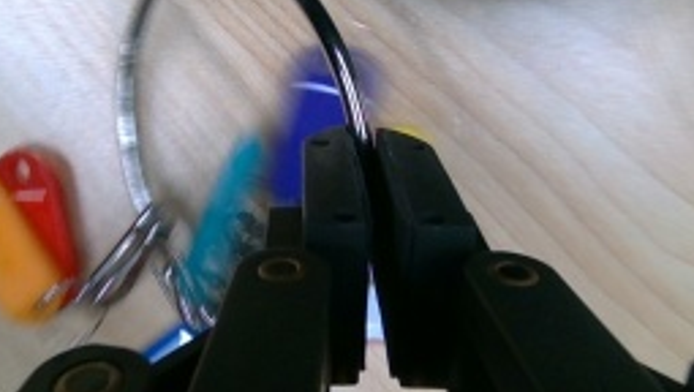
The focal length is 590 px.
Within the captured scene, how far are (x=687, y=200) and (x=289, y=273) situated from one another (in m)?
0.163

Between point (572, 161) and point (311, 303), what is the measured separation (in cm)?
13.7

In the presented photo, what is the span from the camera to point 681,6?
171mm

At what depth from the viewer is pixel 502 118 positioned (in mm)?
175

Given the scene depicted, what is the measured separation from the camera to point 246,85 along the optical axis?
0.531 feet

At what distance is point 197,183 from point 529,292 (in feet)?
0.386

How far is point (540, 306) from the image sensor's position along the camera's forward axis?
0.228 ft

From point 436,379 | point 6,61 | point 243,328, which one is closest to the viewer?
point 243,328

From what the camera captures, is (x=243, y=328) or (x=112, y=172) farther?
(x=112, y=172)

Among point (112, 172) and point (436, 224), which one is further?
point (112, 172)

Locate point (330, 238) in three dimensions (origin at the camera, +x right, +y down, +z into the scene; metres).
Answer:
(-0.002, 0.006, 0.081)

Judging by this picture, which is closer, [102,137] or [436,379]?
[436,379]

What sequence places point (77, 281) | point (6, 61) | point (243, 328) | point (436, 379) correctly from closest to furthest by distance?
point (243, 328)
point (436, 379)
point (6, 61)
point (77, 281)

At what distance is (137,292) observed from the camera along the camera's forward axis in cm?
17.8

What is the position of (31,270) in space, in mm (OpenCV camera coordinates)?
(-87, 21, 158)

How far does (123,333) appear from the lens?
0.181 m

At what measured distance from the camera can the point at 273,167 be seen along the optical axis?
169mm

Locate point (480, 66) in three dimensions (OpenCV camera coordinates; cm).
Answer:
(3.8, -3.7, 16.9)

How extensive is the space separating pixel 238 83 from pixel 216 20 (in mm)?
18

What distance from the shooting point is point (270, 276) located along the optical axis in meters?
0.074

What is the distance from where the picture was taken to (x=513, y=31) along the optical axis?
16.7cm

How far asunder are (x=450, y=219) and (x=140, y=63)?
0.109 meters
